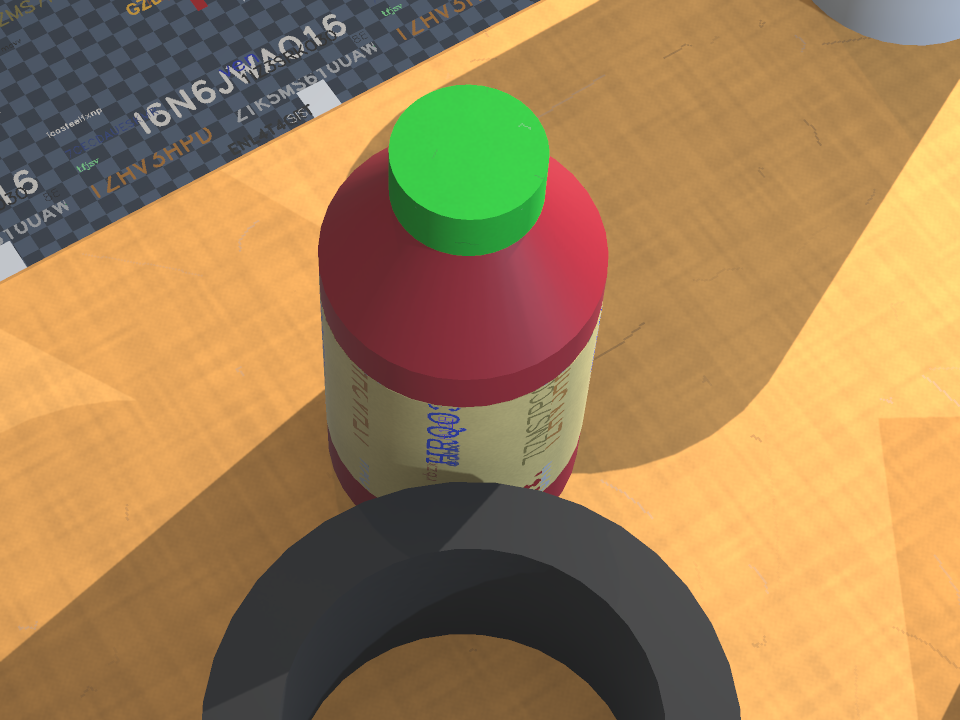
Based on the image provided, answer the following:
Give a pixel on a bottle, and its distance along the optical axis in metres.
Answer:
(459, 303), 0.432 metres

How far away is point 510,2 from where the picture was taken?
1.586 metres

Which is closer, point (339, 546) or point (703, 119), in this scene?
point (339, 546)

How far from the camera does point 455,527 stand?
463 millimetres

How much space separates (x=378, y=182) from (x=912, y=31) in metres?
0.194

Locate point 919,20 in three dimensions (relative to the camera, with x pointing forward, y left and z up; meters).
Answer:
(0.571, -0.111, 0.086)

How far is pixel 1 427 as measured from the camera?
523mm

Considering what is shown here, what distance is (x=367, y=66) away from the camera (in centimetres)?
155.6

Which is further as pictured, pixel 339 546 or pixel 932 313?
pixel 932 313

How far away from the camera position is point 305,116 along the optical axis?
5.035ft

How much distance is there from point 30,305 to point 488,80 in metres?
0.128

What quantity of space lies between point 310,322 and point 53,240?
0.976 meters

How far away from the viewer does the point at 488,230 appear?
41.9cm

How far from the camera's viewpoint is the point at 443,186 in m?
0.418

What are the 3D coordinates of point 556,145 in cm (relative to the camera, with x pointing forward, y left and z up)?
(56.5, -1.9, 5.3)

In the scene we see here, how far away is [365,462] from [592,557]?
0.059m

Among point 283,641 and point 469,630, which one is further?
point 469,630

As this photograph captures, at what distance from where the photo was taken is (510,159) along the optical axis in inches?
16.57
